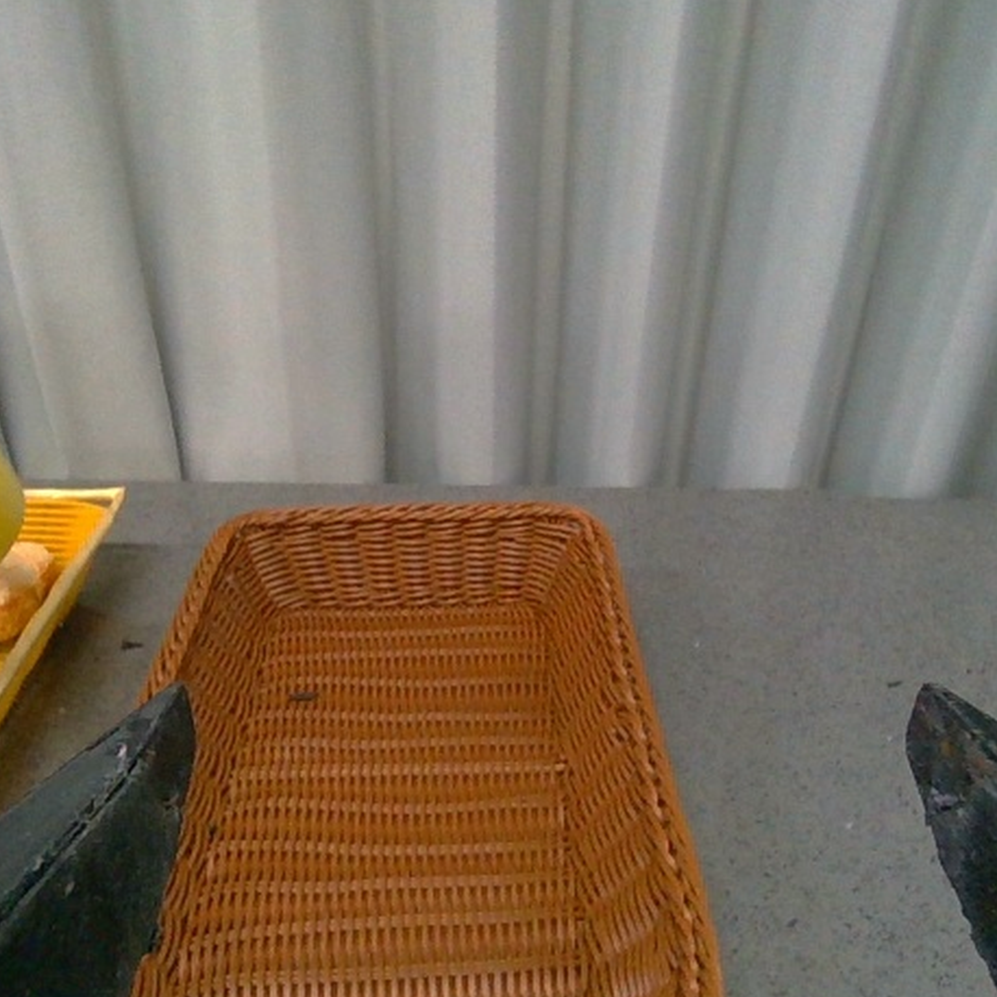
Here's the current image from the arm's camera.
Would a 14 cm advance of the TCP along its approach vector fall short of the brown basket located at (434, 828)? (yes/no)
yes
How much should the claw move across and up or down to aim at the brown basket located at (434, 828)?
2.2 cm left, 25.9 cm down
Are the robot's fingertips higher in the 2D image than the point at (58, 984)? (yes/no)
yes
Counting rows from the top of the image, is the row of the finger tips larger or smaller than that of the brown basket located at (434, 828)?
smaller
